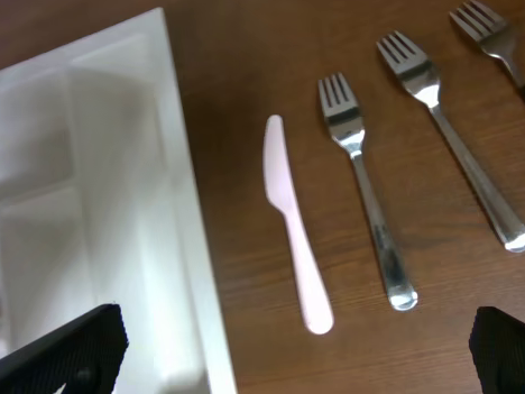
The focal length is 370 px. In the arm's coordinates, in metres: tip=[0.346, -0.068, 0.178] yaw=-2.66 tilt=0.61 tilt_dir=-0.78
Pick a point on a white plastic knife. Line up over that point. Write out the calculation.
White plastic knife: pixel (296, 219)
Going straight down, the gripper lands at: (345, 274)
Gap right in the image ≈ -0.038 m
Gap up in the image ≈ 0.041 m
Image right, in the arm's axes = (cos(yaw), sin(yaw)) = (cos(-2.66), sin(-2.66)) = (-0.886, -0.463)
Image up, in the arm's axes = (-sin(yaw), cos(yaw)) = (0.463, -0.886)
Move = gap right × image right + gap up × image up = -0.038 × (-0.886, -0.463) + 0.041 × (0.463, -0.886) = (0.053, -0.019) m
Goal = tip + move = (0.346, -0.068) + (0.053, -0.019) = (0.399, -0.087) m
Distance to move = √(0.053² + (-0.019)²) = 0.056 m
Lined up to begin with (within 0.02 m)? 0.056 ≥ 0.02, so no
